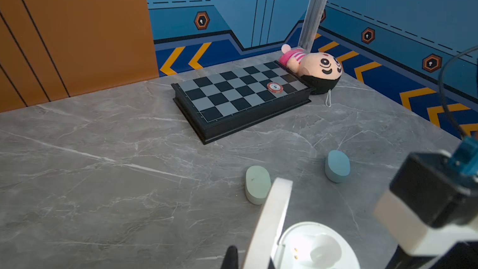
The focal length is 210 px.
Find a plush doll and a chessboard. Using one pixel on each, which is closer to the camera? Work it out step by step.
Plush doll: at (317, 67), depth ≈ 53.2 cm
Chessboard: at (224, 102), depth ≈ 45.0 cm
Comparison: 45.0 < 53.2
Answer: chessboard
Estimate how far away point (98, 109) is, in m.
0.440
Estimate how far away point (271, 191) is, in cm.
9.7
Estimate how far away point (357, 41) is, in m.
0.721
